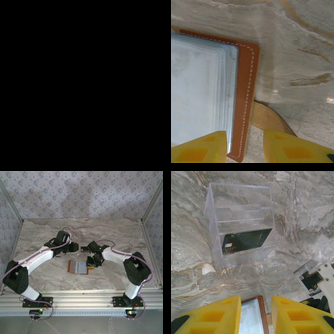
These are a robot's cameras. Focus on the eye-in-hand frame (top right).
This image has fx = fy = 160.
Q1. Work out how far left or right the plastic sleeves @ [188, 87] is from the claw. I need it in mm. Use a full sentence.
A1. With respect to the gripper tips, the lateral displacement of the plastic sleeves @ [188, 87] is 40 mm left.

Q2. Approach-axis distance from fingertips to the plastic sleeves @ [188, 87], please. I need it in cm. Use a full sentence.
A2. The plastic sleeves @ [188, 87] lies ahead of the gripper tips, along the gripper axis, by 3.2 cm.

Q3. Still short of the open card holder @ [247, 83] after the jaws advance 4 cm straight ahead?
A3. Nope

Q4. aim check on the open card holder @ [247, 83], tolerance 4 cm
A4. Yep

